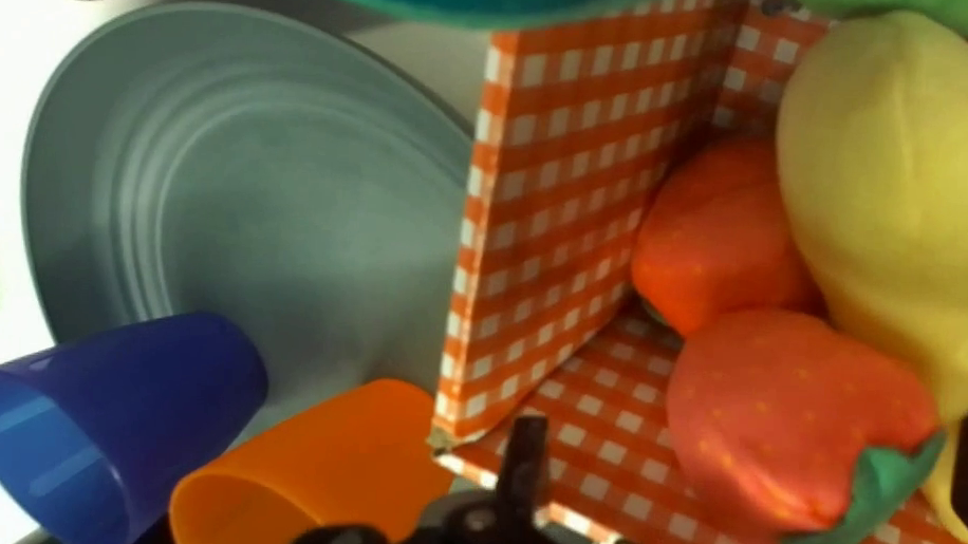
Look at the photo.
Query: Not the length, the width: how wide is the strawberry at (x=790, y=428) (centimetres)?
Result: roughly 5.2 centimetres
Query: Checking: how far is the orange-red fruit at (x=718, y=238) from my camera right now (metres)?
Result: roughly 0.171 metres
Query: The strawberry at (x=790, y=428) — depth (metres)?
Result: roughly 0.140 metres
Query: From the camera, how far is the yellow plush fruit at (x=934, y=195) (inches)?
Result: roughly 5.0 inches
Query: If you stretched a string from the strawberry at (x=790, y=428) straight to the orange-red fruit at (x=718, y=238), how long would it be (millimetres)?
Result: roughly 50 millimetres
